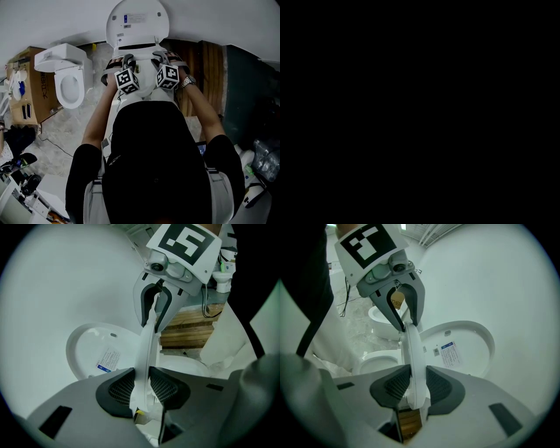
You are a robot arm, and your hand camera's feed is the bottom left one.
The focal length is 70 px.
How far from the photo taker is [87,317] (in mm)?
331

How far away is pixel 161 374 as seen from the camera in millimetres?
78

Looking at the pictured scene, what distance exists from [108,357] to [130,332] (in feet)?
0.67

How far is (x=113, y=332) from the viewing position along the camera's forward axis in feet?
1.32

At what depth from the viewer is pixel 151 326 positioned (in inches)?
5.48

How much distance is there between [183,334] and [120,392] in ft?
3.75

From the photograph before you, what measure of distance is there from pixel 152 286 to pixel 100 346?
37.0cm

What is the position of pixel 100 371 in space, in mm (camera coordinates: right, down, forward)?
(-210, 189, 291)

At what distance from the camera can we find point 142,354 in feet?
0.38

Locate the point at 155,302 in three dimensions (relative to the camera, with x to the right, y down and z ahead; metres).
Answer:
(0.362, -0.788, 1.476)

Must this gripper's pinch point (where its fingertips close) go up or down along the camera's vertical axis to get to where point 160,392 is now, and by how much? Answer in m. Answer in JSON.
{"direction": "down", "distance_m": 0.030}

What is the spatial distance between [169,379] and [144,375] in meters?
0.05

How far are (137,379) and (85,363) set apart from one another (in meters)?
0.30

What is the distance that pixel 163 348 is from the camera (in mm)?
1088

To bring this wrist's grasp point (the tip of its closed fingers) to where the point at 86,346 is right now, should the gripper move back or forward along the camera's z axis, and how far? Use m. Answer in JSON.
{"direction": "forward", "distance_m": 0.171}

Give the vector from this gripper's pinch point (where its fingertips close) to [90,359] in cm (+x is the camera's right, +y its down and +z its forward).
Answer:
(-26.2, 6.6, 16.4)

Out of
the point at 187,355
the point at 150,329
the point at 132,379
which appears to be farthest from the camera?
the point at 187,355

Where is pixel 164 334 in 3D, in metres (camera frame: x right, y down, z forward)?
(0.436, -0.005, 1.146)

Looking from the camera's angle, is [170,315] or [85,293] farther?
[85,293]

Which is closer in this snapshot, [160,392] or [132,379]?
[160,392]

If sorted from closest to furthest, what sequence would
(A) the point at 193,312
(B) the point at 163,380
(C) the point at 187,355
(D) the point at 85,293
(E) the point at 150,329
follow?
(B) the point at 163,380 < (E) the point at 150,329 < (D) the point at 85,293 < (C) the point at 187,355 < (A) the point at 193,312

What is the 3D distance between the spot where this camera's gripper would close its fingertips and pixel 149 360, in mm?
11

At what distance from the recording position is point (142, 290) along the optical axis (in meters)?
0.11

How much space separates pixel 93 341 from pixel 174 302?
391 millimetres

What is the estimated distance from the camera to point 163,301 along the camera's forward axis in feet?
5.13

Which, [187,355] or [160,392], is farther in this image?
[187,355]

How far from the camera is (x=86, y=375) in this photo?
8.97 inches
